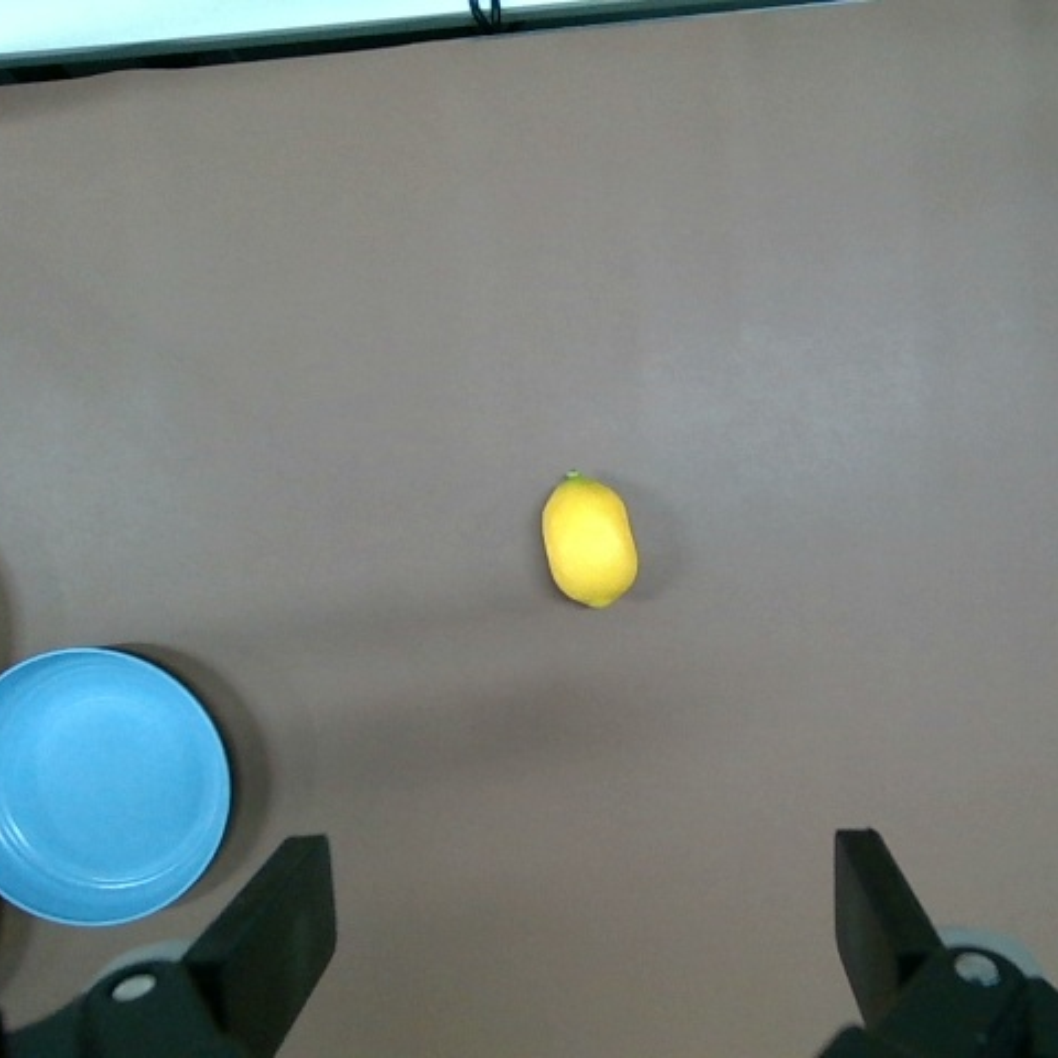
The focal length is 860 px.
(1) width of the lemon? Report lengths in cm.
Solution: 5.4 centimeters
